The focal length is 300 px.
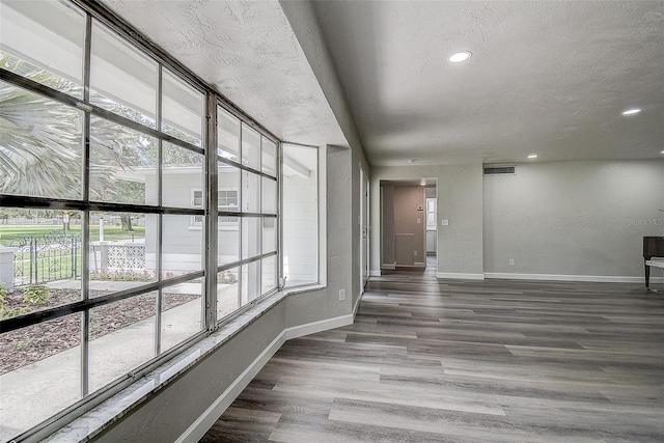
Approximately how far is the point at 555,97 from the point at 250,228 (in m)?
3.05

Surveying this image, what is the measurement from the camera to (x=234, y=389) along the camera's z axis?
2.00 m

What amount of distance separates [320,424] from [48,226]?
5.36 feet

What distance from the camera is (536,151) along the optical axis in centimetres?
513

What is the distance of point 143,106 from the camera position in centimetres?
141

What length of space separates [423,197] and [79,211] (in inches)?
301

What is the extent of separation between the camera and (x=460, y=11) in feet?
5.40

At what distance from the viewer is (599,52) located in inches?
81.0

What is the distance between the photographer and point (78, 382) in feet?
3.61

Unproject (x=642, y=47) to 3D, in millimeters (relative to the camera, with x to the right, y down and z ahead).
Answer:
(2067, -1159, 2000)

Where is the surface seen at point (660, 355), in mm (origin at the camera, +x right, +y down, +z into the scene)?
(2880, 1174, 2637)

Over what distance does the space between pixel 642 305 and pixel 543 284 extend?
4.66 feet

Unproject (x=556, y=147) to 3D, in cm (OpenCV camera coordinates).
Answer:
(360, -118, 482)

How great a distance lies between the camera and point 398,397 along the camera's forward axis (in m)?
2.00

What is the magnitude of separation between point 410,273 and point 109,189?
20.9ft

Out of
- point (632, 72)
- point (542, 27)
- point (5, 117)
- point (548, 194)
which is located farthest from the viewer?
point (548, 194)

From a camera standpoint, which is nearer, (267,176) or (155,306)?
(155,306)

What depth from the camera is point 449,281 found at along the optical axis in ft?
19.1

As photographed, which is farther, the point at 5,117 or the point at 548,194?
the point at 548,194

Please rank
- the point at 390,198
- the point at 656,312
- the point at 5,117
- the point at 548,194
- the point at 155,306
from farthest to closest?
the point at 390,198, the point at 548,194, the point at 656,312, the point at 155,306, the point at 5,117

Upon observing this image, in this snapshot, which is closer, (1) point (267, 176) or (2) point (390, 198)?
(1) point (267, 176)

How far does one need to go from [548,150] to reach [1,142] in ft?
20.6

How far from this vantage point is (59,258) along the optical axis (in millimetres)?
1055
